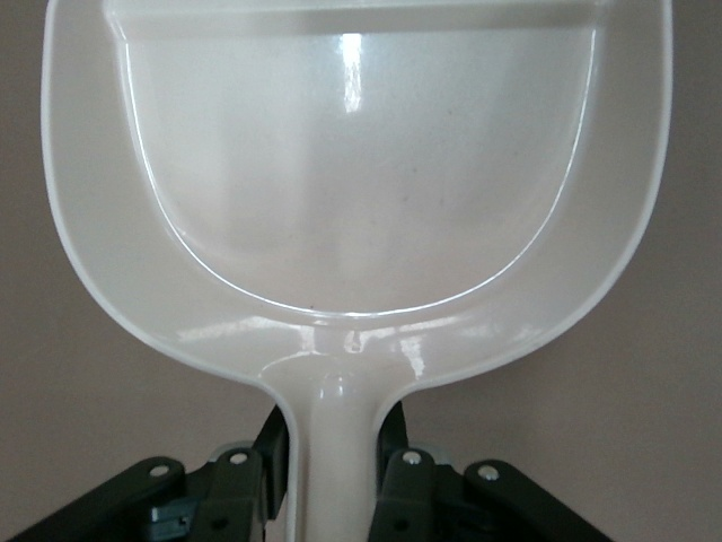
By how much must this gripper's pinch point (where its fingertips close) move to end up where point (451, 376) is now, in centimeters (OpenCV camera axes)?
(4.4, -2.3, 0.5)

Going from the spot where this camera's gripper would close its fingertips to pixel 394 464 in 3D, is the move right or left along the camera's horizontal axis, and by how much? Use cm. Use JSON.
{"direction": "right", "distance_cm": 1.8}

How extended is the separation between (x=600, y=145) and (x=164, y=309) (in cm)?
20.7

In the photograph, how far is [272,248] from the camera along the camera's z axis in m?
0.219

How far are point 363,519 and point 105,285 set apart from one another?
0.417ft

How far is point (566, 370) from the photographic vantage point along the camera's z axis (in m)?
0.254

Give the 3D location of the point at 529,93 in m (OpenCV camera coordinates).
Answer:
(0.080, -0.088, 0.210)

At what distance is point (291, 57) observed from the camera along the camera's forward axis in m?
0.212

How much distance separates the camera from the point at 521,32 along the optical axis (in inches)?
8.12

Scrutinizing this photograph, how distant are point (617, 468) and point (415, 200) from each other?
0.202 metres

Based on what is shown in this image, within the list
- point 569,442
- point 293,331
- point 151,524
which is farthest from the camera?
point 569,442

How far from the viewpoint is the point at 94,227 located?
17.9cm

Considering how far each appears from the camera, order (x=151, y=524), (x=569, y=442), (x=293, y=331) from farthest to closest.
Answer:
(x=569, y=442) → (x=293, y=331) → (x=151, y=524)

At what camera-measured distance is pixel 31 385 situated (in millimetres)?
261

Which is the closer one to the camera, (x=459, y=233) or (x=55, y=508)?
(x=459, y=233)

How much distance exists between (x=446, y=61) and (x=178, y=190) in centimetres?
14.6

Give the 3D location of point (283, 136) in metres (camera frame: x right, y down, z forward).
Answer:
(-0.040, -0.069, 0.216)

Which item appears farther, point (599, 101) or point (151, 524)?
point (599, 101)

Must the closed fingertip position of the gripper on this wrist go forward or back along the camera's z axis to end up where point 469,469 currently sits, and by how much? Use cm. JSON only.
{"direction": "back", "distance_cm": 5.2}

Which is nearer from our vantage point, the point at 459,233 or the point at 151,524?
the point at 151,524

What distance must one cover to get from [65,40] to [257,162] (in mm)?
93

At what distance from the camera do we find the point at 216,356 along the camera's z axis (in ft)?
0.558

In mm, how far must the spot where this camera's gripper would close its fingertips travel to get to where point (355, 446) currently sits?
21

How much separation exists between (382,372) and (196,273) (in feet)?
0.332

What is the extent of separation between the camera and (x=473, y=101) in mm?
211

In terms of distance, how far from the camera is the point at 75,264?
0.163m

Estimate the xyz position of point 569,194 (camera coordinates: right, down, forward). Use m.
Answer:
(0.097, -0.039, 0.207)
